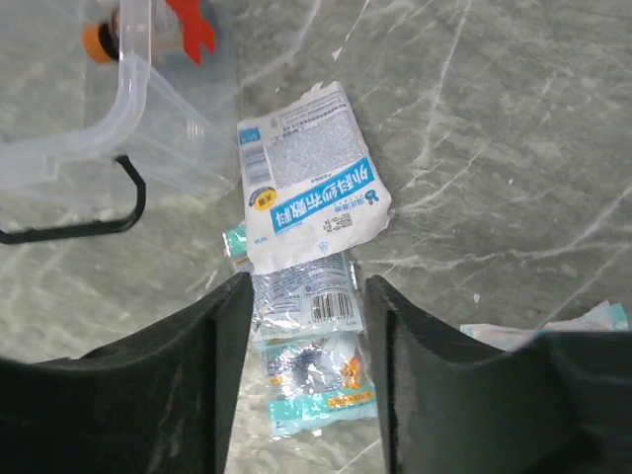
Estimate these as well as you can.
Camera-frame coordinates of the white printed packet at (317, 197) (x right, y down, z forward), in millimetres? (-4, -23, 246)
